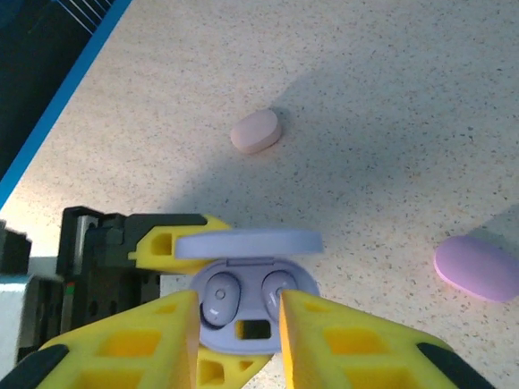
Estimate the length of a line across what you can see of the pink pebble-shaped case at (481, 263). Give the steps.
Real span ≈ 4.2 cm
Endpoints: (467, 293), (491, 245)
Apparent span = √((491 - 467)² + (293 - 245)²) = 54 px
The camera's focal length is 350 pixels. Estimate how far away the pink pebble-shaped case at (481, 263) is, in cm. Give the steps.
Distance = focal length · real span / apparent span = 350 · 4.2 / 54 = 27.2 cm
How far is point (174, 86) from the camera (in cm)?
52.4
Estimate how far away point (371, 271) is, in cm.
31.8
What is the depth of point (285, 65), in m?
0.452
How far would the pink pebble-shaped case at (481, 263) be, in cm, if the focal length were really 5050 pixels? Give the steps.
Distance = focal length · real span / apparent span = 5050 · 4.2 / 54 = 392.8 cm
